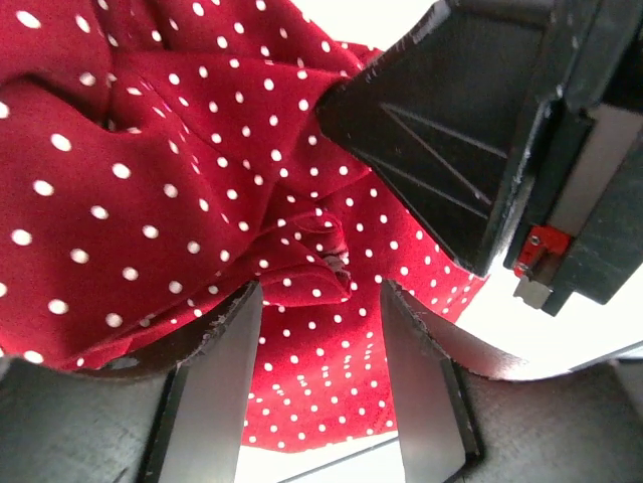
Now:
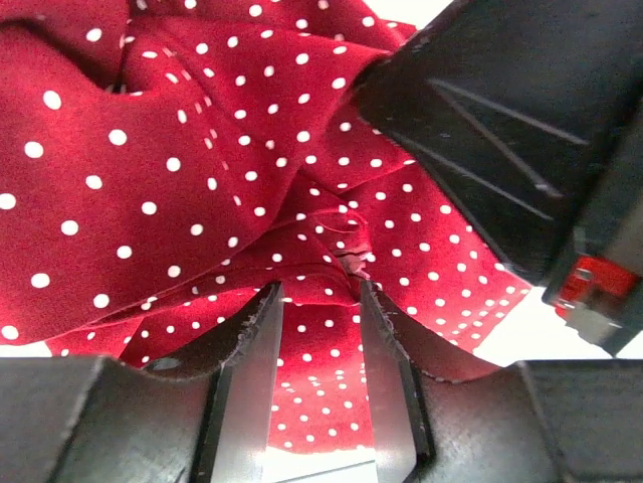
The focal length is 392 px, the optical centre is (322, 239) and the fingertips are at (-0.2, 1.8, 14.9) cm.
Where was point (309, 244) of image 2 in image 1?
[292, 248]
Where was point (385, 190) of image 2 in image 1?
[353, 196]
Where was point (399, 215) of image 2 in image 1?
[368, 218]
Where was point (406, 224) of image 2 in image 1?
[375, 226]
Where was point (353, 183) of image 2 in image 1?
[324, 191]
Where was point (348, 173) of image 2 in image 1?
[319, 182]
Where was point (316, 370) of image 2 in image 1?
[304, 371]
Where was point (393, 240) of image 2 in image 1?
[365, 242]
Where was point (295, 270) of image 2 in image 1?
[282, 273]
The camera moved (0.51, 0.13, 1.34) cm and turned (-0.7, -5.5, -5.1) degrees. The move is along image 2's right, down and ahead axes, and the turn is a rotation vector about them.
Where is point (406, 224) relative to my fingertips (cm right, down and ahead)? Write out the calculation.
In image 1: (375, 226)
Lens distortion: small
With the camera's turn undone = (375, 226) rotated by (0.7, 5.5, 5.1) degrees = (415, 227)
Shift in x = 415 - 406 = 9 px, too small to triangulate
Estimated depth: about 15.4 cm
Right of the camera = (x - centre x) * depth / focal length = (406 - 322) * 15.4 / 392 = 3.3 cm
Down from the camera = (y - centre y) * depth / focal length = (224 - 239) * 15.4 / 392 = -0.6 cm
Offset = (right, down, depth) - fingertips = (3.3, -0.6, 15.4) - (-0.2, 1.8, 14.9) = (3.5, -2.4, 0.5) cm
Would the fingertips close on that exact spot? no
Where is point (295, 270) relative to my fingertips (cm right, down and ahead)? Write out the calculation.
In image 1: (282, 273)
Lens distortion: too large to triangulate
Estimated depth: about 13.7 cm
Right of the camera = (x - centre x) * depth / focal length = (295 - 322) * 13.7 / 392 = -0.9 cm
Down from the camera = (y - centre y) * depth / focal length = (270 - 239) * 13.7 / 392 = 1.1 cm
Offset = (right, down, depth) - fingertips = (-0.9, 1.1, 13.7) - (-0.2, 1.8, 14.9) = (-0.7, -0.7, -1.2) cm
Would the fingertips close on that exact spot? maybe
